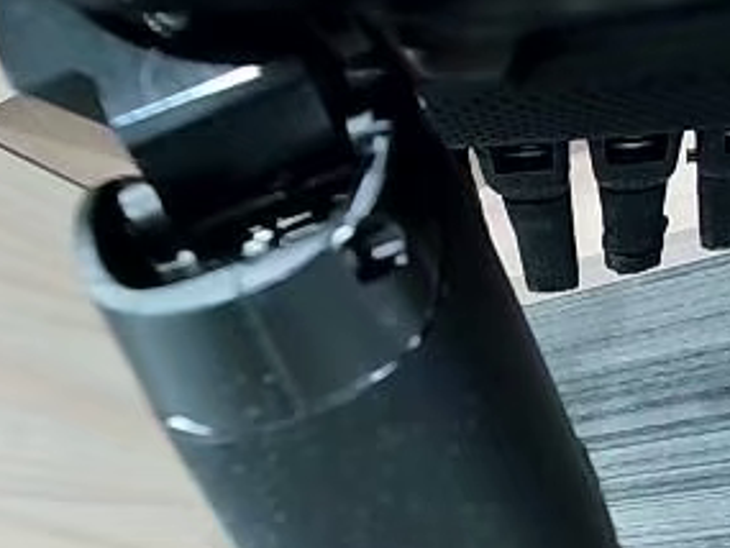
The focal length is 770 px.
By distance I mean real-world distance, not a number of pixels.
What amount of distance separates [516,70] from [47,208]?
0.56 m

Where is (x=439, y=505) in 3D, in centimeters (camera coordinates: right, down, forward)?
(0.6, 1.9, 6.4)

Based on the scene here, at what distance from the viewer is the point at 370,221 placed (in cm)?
5.7

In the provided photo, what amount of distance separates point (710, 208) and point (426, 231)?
9.3 centimetres

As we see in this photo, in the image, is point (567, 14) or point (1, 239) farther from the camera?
point (1, 239)

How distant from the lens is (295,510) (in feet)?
0.21

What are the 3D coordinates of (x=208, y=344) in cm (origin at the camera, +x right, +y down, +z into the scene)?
(-1.1, 0.5, 6.0)

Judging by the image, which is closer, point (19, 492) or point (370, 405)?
point (370, 405)

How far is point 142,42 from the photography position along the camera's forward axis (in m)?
0.06

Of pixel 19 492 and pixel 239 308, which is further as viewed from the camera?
pixel 19 492

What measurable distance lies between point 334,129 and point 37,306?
56.2 centimetres

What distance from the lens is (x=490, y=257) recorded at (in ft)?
0.22

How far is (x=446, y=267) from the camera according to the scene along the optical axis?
0.06 meters

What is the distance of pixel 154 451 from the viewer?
0.63 meters

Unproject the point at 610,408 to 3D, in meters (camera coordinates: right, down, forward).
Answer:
(0.209, 0.116, 0.638)

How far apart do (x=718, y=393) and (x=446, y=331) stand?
59.3 centimetres

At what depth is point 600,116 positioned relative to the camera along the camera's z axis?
68mm

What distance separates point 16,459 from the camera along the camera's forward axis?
0.57m

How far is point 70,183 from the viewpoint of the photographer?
1.937ft
